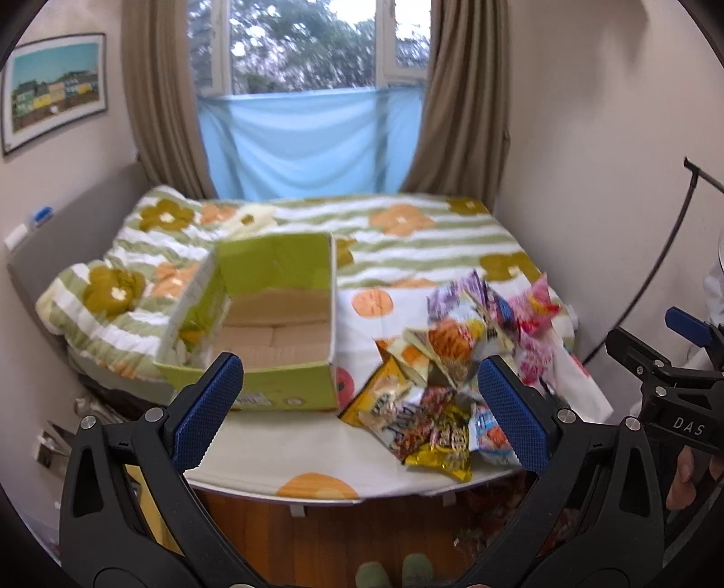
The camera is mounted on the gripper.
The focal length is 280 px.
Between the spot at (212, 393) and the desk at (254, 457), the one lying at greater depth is the desk at (254, 457).
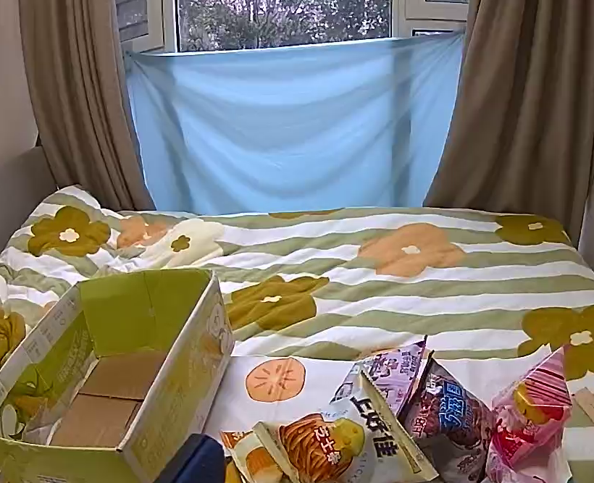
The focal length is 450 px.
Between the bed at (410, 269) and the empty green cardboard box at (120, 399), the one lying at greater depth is the bed.
